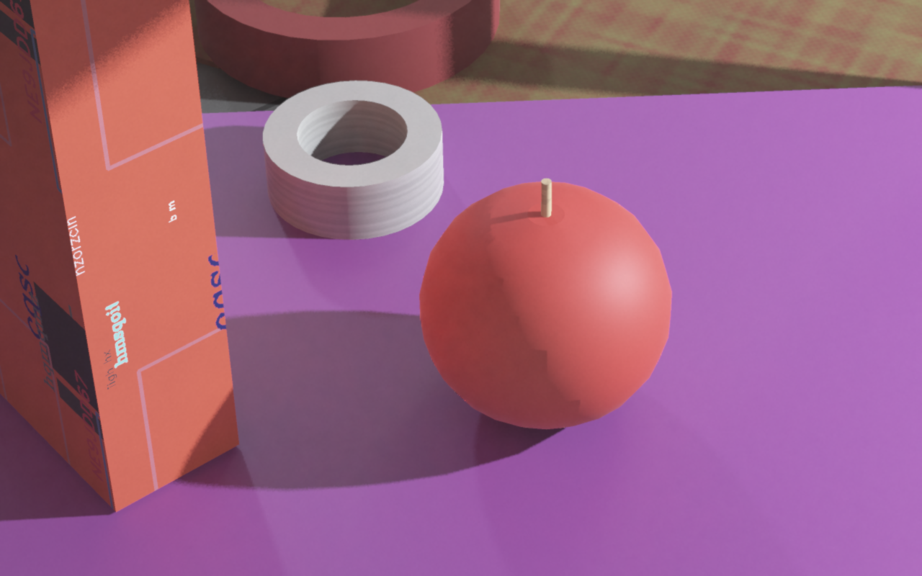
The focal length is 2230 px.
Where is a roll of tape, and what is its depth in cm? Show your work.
Pixel: (356, 189)
Edges: (265, 163), (442, 156)
Span in pixels = √((442 - 265)² + (163 - 156)²) = 177 px
Actual span ≈ 5.1 cm
Distance from the camera = focal length × actual span / span in pixels = 2230 × 5.1 / 177 = 64.3 cm
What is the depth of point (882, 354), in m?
0.595
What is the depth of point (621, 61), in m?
0.724
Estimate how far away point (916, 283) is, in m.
0.618
